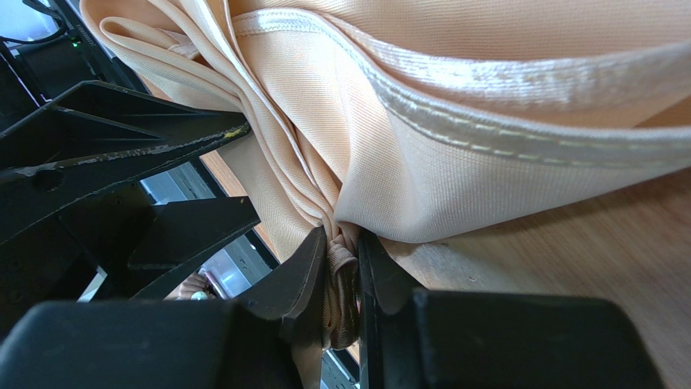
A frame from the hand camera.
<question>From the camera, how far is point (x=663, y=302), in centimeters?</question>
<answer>Its depth is about 8 centimeters.</answer>
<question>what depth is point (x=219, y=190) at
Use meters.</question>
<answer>It's about 0.35 meters away.</answer>
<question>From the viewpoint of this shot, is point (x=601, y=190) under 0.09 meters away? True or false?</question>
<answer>True</answer>
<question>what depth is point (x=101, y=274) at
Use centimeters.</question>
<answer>About 18 centimeters from the camera.</answer>
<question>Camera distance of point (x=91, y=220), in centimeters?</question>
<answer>That's 17 centimeters.</answer>
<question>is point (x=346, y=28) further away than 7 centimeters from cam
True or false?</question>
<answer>True</answer>
